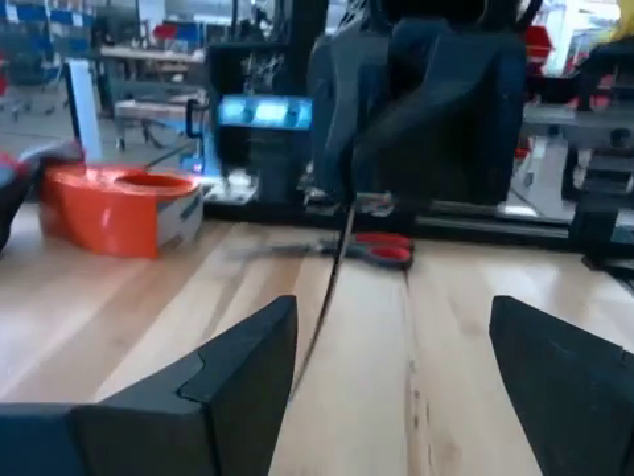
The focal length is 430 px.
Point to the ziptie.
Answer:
(336, 277)

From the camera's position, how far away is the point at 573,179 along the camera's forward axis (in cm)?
14.9

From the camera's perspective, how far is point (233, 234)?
460 millimetres

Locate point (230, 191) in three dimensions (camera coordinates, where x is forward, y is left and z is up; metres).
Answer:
(0.514, 0.100, 0.055)

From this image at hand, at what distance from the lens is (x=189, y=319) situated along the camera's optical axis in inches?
12.31

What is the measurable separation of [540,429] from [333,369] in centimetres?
19.5

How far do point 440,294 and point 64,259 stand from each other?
0.327 m

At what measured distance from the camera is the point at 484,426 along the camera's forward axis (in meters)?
0.224

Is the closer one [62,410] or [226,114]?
[62,410]

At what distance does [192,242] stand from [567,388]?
0.404 m

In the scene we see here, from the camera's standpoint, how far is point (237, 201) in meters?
0.494

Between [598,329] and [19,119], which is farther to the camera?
[19,119]

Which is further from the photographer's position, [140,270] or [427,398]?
[140,270]

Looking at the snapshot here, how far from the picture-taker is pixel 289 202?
49.4 centimetres

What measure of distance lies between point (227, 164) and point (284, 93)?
0.041 meters

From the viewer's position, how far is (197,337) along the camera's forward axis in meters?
0.293

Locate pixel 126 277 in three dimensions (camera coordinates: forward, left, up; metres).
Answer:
(0.366, 0.155, -0.032)

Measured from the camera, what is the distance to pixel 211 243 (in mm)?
436
